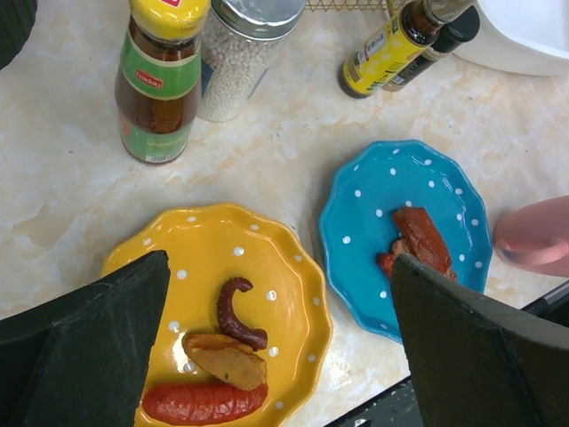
Comparing the spot at <280, 153> and the yellow plate seen at <186, 230>, the more distant object is the spot at <280, 153>.
Comparing how far the spot at <504, 141> and the spot at <12, 30> are from the camera, the nearer is the spot at <12, 30>.
In this image, the depth of the spot at <187, 344> is roughly 293 millimeters.
